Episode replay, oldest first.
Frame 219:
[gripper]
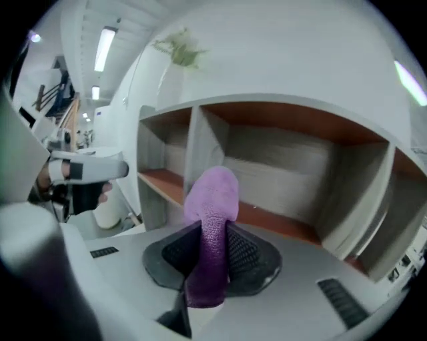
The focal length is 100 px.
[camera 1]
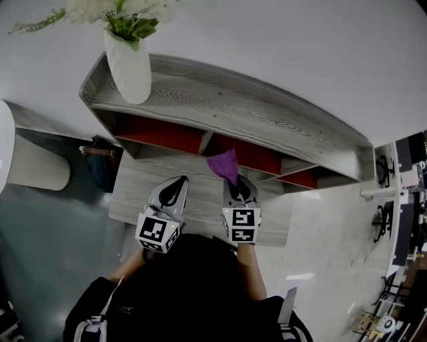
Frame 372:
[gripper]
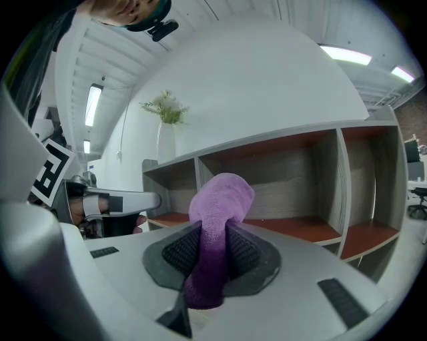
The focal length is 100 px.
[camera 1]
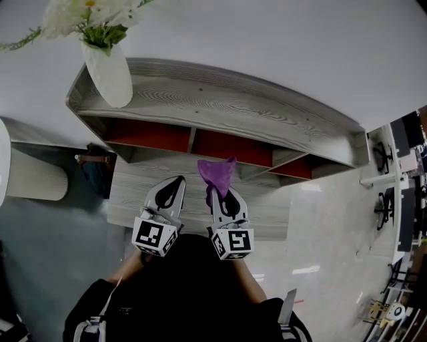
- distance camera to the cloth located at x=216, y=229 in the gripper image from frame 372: 3.8 in
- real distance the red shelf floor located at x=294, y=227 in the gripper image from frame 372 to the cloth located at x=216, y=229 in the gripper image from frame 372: 9.0 in
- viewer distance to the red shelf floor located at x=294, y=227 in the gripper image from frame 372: 7.4 in
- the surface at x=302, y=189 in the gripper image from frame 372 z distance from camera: 9.3 in
